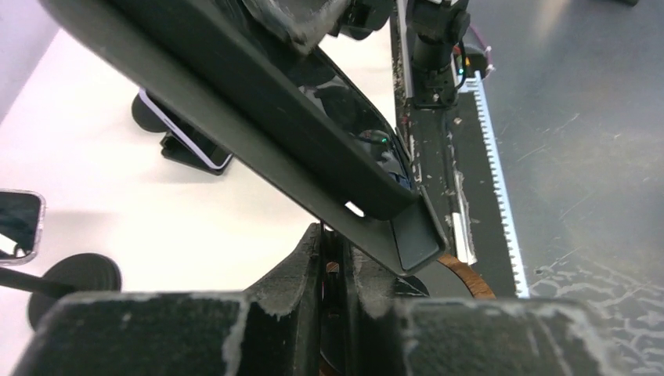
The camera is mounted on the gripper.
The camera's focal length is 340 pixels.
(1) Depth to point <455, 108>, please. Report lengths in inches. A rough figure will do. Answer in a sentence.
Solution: Point <455, 108> is at a depth of 21 in.
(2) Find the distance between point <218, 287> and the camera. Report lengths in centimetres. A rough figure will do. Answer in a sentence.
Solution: The distance from the camera to point <218, 287> is 44 cm.
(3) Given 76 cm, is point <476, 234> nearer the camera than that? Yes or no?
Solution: Yes
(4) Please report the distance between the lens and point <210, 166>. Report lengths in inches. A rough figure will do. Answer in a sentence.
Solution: The camera sees point <210, 166> at a depth of 19 in.
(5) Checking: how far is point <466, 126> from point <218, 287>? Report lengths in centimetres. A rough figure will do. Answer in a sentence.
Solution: The direct distance between point <466, 126> and point <218, 287> works out to 43 cm.
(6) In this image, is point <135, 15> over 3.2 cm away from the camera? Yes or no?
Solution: Yes
